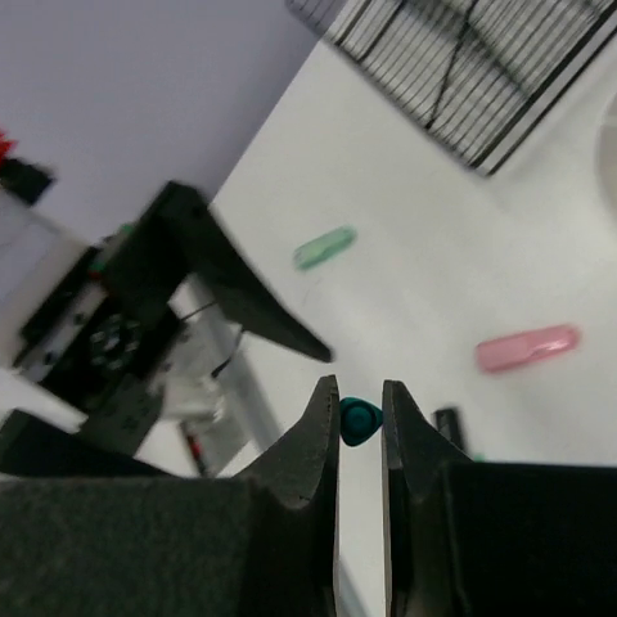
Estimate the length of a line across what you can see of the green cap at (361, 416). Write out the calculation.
True size ~ 1.1 cm
Edges: (361, 399), (361, 444)
Size in pixels = 444 - 399 = 45 px
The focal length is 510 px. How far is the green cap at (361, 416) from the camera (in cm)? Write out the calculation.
Depth = focal length * true size / size in pixels = 510 * 1.1 / 45 = 12.5 cm
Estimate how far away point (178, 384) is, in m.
0.613
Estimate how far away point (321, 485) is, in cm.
7.4
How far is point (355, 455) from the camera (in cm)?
51.4
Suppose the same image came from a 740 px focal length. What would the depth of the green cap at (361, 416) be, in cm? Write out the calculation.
Depth = focal length * true size / size in pixels = 740 * 1.1 / 45 = 18.1 cm
